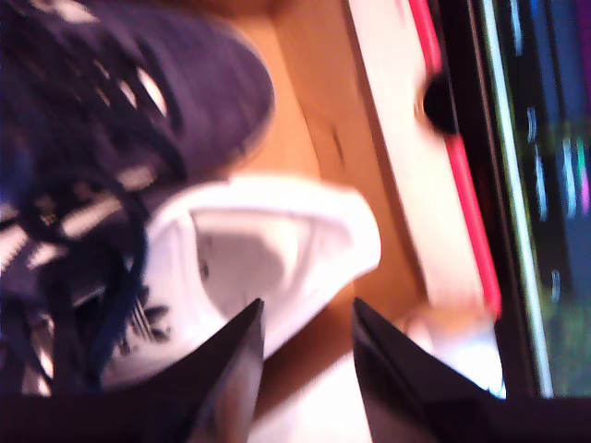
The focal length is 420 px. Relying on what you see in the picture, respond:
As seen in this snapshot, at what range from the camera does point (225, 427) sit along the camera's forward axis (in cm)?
9.0

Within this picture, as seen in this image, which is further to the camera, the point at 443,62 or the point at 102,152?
the point at 443,62

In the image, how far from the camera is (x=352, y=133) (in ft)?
0.821

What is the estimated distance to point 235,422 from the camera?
0.097 meters

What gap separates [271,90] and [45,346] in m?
0.161

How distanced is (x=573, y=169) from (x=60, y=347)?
214 mm

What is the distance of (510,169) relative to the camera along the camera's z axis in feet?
0.682

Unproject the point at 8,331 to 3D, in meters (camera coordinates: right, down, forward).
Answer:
(-0.094, 0.036, 0.135)

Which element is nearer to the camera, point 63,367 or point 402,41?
point 63,367

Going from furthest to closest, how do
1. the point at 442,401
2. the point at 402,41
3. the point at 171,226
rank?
the point at 402,41 → the point at 171,226 → the point at 442,401

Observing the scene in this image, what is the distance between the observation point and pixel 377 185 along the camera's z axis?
0.246m

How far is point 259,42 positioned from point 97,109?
15.4 centimetres

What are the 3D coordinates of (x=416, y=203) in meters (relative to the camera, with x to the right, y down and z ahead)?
(0.061, -0.009, 0.221)

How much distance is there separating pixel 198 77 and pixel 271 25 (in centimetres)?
11.6

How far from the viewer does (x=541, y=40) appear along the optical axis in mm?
188

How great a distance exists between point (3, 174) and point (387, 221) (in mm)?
187

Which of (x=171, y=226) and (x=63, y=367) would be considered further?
(x=171, y=226)

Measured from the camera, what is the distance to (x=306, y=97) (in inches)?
10.97

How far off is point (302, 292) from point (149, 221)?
0.079 metres

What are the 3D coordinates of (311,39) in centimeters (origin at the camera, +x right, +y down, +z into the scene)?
(0.6, -11.0, 25.5)

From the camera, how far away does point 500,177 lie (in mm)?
210

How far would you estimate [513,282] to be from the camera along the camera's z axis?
21.9 centimetres

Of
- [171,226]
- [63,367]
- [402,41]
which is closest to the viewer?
[63,367]
